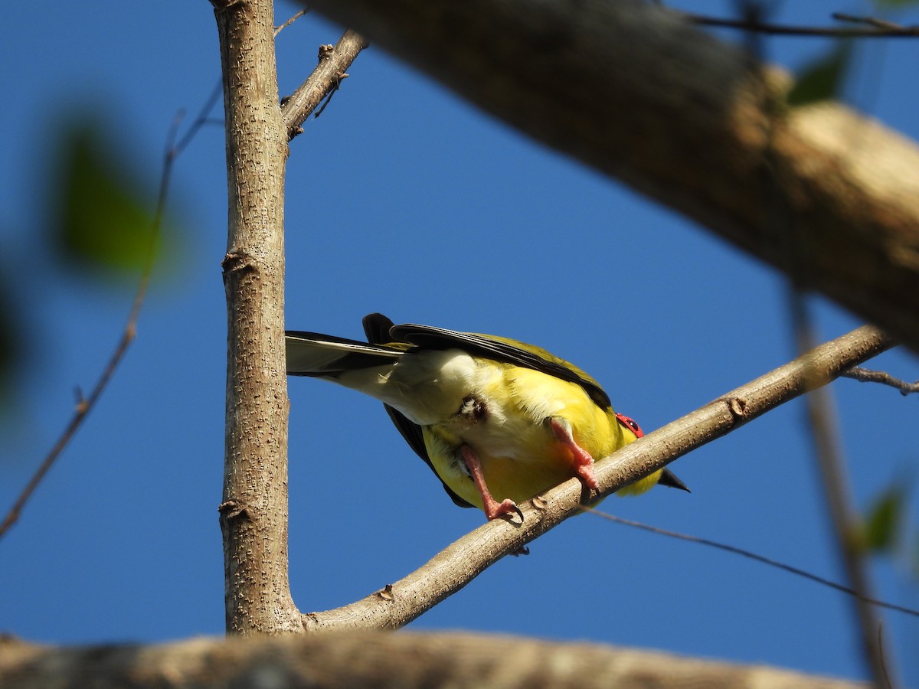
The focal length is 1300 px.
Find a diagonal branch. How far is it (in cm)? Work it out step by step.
Location: (606, 473)
Endpoints: (308, 629), (878, 331)
Apparent size = √((878 - 308)² + (629 - 331)²) = 643 px
True size ≈ 33.3 cm
Depth = focal length × true size / apparent size = 1300 × 33.3 / 643 = 67.3 cm
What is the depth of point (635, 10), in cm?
41.6
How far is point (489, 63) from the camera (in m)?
0.410
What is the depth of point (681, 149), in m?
0.412
